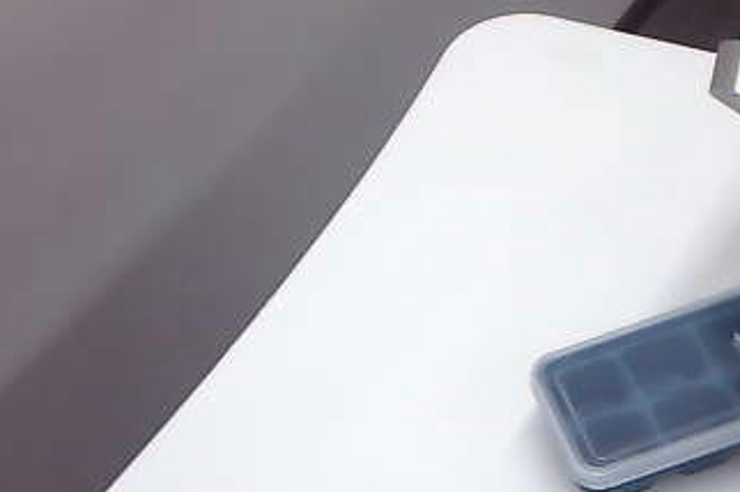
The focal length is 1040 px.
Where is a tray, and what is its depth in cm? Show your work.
Pixel: (685, 412)
Endpoints: (658, 318), (712, 455)
Apparent span = √((712 - 658)² + (455 - 318)²) = 147 px
Physical span ≈ 6.5 cm
Distance from the camera = focal length · physical span / apparent span = 1040 · 6.5 / 147 = 46.0 cm
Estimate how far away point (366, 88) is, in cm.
115.4
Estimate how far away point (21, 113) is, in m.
0.778
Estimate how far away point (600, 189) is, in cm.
56.4
